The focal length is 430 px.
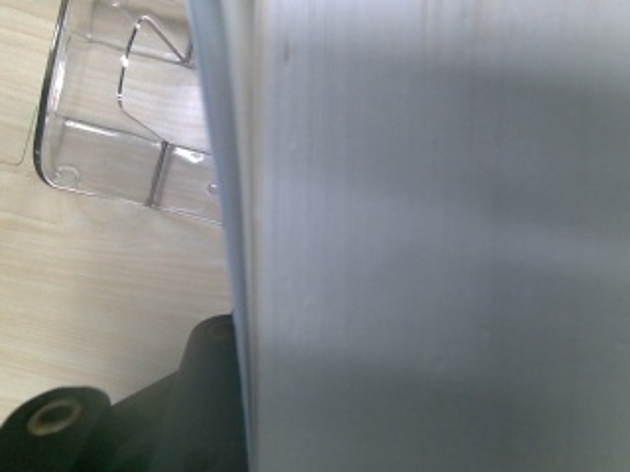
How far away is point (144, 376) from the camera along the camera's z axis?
296 millimetres

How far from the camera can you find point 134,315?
295mm

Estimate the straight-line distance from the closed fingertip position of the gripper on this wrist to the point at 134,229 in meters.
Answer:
0.228

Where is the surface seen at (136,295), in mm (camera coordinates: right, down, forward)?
(-121, 41, 295)

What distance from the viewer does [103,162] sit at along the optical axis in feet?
0.969

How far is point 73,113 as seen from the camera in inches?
11.64

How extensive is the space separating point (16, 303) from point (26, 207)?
0.066 m

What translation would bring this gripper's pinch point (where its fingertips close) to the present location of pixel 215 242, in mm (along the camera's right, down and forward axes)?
(-80, -2, 181)

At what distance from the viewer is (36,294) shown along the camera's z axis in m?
0.298

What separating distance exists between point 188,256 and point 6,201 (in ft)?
0.424

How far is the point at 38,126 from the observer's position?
0.972 feet

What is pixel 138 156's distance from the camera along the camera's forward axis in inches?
11.59

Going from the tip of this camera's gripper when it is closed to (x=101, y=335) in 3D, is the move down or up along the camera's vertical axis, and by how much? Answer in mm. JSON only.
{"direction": "down", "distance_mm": 61}

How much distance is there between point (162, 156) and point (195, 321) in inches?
4.51

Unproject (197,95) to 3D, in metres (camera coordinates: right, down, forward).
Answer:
(-0.079, -0.096, 0.293)

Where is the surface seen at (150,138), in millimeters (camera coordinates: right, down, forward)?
(-111, -66, 294)

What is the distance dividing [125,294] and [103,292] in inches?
0.59

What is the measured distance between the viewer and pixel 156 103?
29.4 centimetres

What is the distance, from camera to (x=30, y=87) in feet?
0.972

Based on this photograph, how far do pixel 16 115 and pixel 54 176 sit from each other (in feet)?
0.160

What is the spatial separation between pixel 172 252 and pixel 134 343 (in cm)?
6.7
